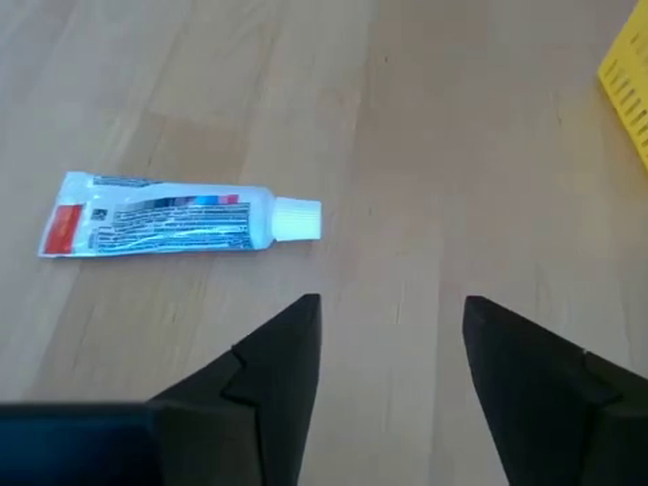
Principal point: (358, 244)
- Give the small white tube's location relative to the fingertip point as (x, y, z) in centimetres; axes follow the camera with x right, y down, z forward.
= [-10.0, -2.9, 5.6]
